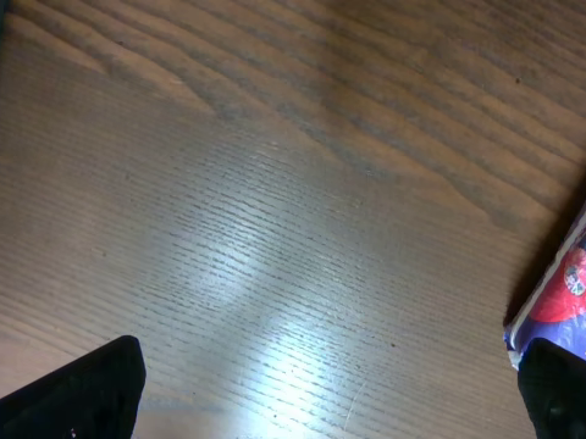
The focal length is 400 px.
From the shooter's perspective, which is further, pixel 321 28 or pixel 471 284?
pixel 471 284

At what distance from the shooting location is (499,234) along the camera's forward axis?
21.0cm

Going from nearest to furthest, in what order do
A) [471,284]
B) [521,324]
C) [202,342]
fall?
1. [521,324]
2. [471,284]
3. [202,342]

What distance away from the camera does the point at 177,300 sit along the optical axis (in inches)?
9.58

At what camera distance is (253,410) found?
0.261 meters

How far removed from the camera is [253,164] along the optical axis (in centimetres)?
21.5

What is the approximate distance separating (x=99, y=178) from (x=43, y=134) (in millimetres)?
36

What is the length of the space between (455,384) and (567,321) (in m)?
0.092

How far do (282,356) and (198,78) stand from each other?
16.7 centimetres

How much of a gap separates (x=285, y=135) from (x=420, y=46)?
8.1cm

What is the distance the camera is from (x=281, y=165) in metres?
0.214

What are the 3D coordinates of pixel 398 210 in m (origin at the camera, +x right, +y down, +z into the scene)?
(0.058, -0.005, 0.213)

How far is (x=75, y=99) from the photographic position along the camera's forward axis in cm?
21.7

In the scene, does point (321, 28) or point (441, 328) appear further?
point (441, 328)

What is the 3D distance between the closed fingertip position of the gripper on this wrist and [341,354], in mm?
157

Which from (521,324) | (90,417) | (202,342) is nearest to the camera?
(90,417)

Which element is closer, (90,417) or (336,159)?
(90,417)

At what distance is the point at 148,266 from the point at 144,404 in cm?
10.0

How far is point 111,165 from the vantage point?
0.224 meters

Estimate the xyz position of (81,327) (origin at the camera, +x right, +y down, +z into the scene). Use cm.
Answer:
(-13.1, 6.7, 25.7)

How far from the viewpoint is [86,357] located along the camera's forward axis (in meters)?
0.086

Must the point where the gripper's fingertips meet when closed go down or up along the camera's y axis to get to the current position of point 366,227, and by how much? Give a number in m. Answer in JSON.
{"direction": "up", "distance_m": 0.030}

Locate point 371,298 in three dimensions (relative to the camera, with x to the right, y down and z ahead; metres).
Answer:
(0.046, 0.046, 0.229)

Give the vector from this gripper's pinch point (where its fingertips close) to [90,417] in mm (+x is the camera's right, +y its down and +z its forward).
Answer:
(-49, 7, -10)

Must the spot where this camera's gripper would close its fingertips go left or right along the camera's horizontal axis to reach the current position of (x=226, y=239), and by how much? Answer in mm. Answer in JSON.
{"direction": "left", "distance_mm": 45}

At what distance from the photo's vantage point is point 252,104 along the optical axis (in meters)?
0.207

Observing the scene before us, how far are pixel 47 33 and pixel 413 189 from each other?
0.203m
